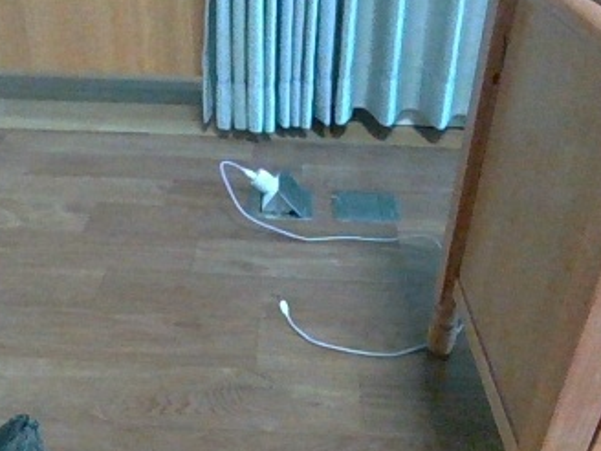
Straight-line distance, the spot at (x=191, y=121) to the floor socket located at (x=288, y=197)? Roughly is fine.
approx. 0.5 m
